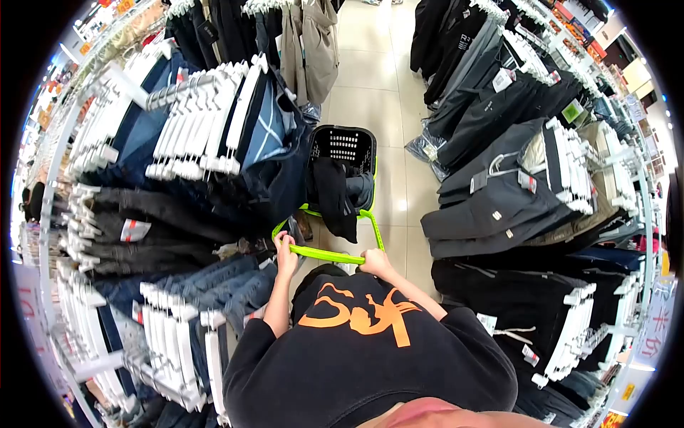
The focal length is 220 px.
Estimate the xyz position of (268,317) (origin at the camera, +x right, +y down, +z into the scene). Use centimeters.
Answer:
(-18.3, 21.7, 44.7)

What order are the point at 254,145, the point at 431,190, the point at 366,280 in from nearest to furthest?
1. the point at 254,145
2. the point at 366,280
3. the point at 431,190

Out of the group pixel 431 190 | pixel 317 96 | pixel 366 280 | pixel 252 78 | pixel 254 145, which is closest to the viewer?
pixel 252 78

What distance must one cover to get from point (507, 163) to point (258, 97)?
2.692ft

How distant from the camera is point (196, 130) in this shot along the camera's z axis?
338mm

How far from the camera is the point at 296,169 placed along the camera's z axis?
2.223 feet

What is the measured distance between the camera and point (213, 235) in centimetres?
59.5

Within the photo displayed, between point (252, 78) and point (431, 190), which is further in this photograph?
point (431, 190)

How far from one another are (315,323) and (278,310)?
9.04 inches

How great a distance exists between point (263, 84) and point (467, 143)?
117.7cm

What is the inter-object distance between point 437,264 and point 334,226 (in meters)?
0.720

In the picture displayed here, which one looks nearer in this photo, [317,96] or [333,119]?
[317,96]

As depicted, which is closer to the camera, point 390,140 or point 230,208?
point 230,208

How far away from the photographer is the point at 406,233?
1.502m

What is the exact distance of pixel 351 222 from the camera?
1.046 meters

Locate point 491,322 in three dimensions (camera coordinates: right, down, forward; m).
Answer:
(0.573, 0.395, 0.669)

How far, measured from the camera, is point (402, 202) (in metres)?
1.500

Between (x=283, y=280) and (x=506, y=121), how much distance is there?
1196mm

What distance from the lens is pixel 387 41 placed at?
1738 millimetres

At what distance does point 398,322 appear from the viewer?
28.0 centimetres

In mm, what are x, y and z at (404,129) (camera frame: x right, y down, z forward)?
(448, -747, 1590)

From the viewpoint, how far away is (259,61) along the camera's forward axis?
369 millimetres

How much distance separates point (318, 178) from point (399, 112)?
3.592 feet
